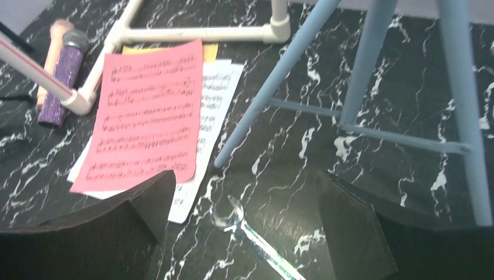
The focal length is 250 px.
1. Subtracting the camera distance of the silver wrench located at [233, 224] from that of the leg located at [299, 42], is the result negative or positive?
Negative
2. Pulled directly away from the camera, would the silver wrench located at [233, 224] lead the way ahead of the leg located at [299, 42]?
Yes
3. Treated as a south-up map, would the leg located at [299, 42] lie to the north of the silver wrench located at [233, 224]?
No
